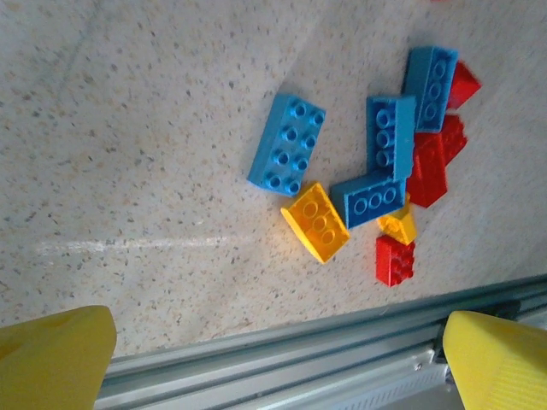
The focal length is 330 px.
For the blue lego located at 295,121 to get to the blue brick located at 390,114, it must be dragged across the image to the right.
The way the yellow brick located at 312,217 must go, vertically in the frame, to land at the blue brick located at 390,114 is up.
To get to the spot where the yellow brick located at 312,217 is, the blue lego located at 295,121 should go, by the camera's axes, 1.5 cm right, 6.3 cm down and 3.0 cm forward.
